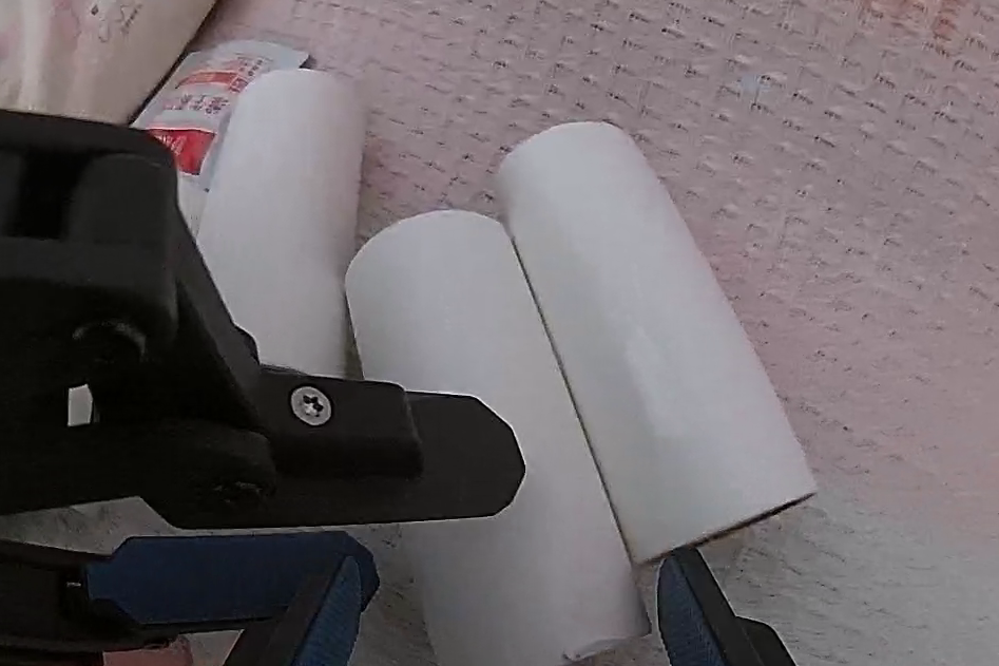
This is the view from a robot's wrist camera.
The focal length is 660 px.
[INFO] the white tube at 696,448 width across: 0.04 m.
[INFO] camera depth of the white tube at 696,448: 0.13 m.
